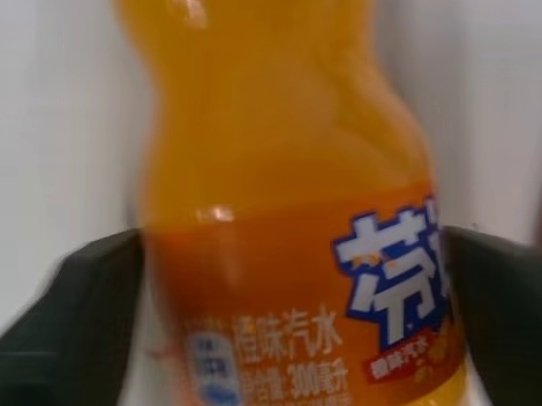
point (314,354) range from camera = 74 mm
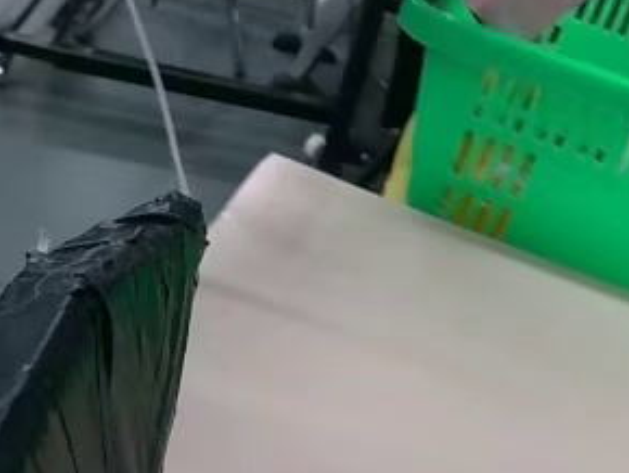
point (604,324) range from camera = 468 mm
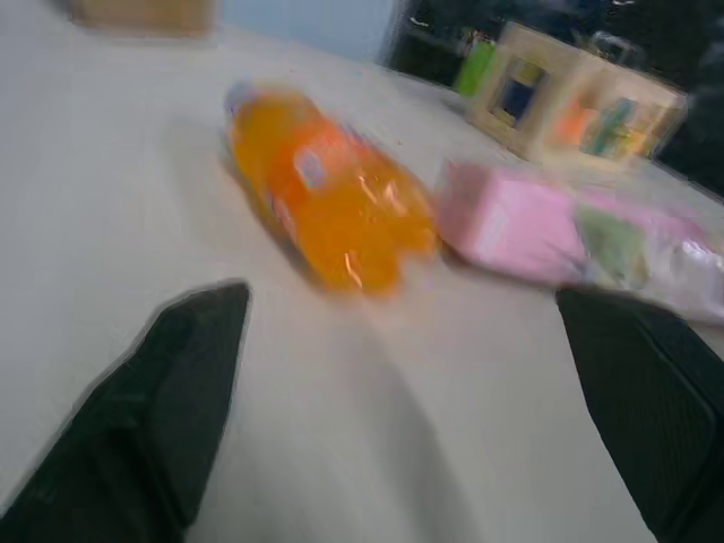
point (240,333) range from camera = 97 mm
